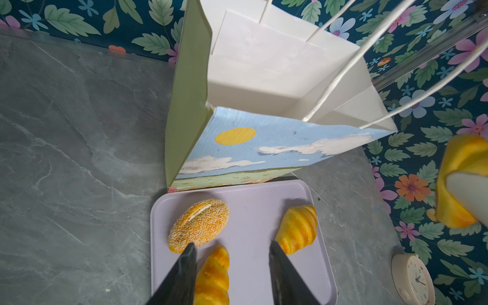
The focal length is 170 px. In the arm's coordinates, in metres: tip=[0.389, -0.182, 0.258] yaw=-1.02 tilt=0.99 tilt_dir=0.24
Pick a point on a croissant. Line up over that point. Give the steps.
Croissant: pixel (297, 232)
Spot straight below the gripper: (174, 247)
Offset right in the picture ≈ 0.242 m
Offset up in the picture ≈ 0.023 m
Picture right, in the arm's axes = (cos(yaw), sin(yaw)) = (cos(-1.02), sin(-1.02)) = (0.523, -0.852)
Picture up, in the arm's axes = (-sin(yaw), cos(yaw)) = (0.852, 0.523)
Move = offset right * picture right + offset up * picture up = 0.242 * (0.523, -0.852) + 0.023 * (0.852, 0.523) = (0.146, -0.194) m
Goal = tip + move = (0.389, -0.182) + (0.146, -0.194) = (0.535, -0.376) m
Distance to move = sqrt(0.146^2 + (-0.194)^2) = 0.243 m
Lined up before moving (within 0.02 m)? 0.243 >= 0.02, so no
